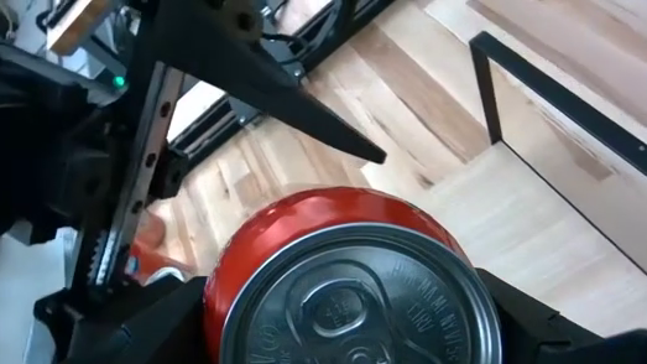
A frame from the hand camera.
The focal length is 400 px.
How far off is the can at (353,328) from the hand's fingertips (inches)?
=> 1.3 in
